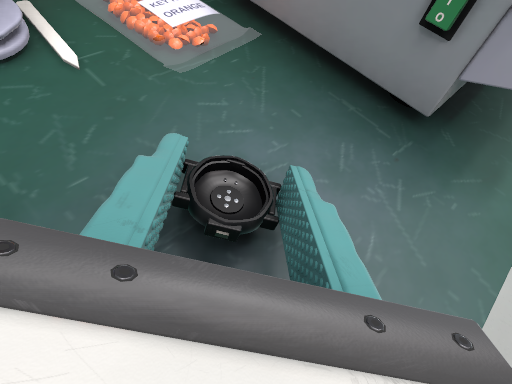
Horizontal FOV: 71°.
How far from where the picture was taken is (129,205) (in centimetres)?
10.6

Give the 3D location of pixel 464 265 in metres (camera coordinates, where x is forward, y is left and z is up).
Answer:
(0.216, -0.124, -0.044)

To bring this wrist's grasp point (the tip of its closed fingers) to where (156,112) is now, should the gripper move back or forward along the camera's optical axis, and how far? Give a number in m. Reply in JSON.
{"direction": "forward", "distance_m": 0.058}

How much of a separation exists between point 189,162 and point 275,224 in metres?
0.053

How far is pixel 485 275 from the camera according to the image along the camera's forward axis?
215mm

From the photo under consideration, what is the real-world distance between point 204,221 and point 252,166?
4.1 cm

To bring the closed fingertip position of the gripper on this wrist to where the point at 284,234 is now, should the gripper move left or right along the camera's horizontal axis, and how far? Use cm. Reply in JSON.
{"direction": "right", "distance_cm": 2.4}

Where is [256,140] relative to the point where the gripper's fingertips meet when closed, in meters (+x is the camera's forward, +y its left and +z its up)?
(0.061, -0.011, 0.025)

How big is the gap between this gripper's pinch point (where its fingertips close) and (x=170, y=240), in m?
0.048

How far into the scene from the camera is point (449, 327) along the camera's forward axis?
0.080 m

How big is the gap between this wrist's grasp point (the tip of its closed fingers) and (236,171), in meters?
0.009

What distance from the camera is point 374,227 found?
22.0cm

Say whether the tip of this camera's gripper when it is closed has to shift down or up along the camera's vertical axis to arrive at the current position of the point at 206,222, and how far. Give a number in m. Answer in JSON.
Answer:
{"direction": "down", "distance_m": 0.024}

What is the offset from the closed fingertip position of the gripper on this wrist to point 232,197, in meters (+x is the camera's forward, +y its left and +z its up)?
(0.000, 0.001, -0.013)

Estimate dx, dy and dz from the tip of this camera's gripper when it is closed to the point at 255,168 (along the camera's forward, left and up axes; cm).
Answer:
(0.4, -1.1, 0.2)

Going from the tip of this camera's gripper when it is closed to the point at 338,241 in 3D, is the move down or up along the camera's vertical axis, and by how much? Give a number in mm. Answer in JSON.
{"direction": "down", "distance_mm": 27}

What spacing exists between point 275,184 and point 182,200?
0.163 ft

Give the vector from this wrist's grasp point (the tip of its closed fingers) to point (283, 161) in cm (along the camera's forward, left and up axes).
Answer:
(5.4, -2.9, 1.0)

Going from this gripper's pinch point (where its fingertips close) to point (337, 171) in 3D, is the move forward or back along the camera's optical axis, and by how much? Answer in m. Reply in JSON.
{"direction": "forward", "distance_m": 0.058}

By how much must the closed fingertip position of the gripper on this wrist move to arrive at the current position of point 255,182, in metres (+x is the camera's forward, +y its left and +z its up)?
(0.007, -0.011, -0.005)
